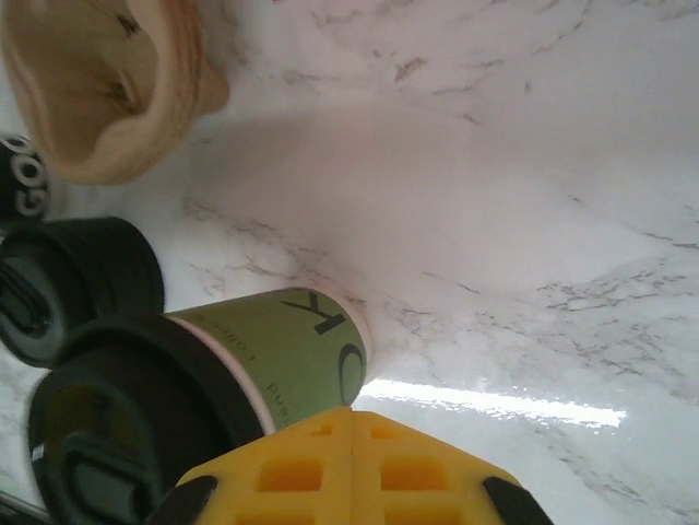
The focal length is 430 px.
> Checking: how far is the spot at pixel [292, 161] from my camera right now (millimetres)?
About 212 mm.
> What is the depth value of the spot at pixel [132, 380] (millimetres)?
About 104 mm.
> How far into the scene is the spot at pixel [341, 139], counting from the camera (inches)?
About 7.8 in.
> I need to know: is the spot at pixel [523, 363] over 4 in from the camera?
Yes.
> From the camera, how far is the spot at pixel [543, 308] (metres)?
About 0.173 m.
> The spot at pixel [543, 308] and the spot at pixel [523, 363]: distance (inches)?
About 1.0 in.
